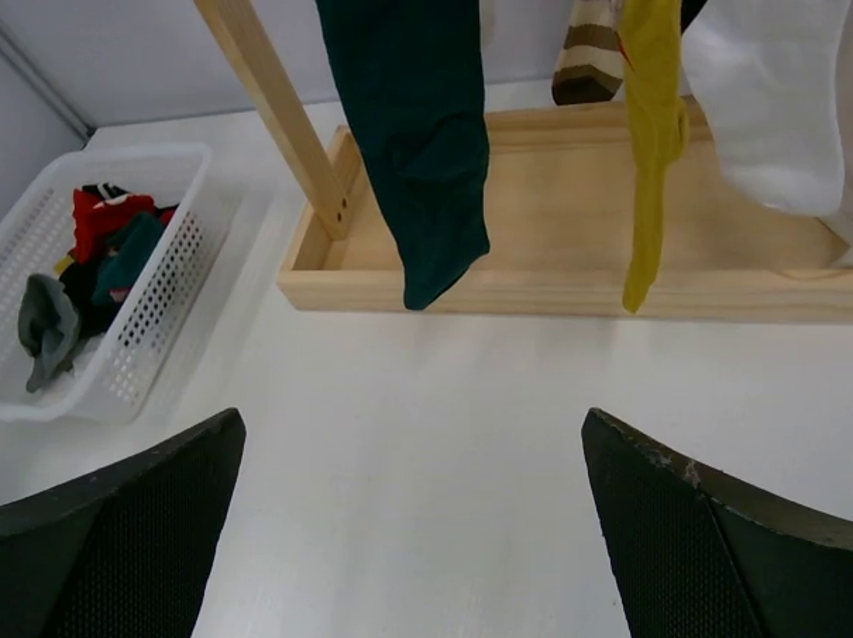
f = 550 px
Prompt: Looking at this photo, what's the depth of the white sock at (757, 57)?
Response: 33.4 centimetres

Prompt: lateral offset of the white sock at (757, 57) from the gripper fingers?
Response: right 20.9 centimetres

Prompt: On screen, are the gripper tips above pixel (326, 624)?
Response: yes

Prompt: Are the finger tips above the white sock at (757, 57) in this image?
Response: no

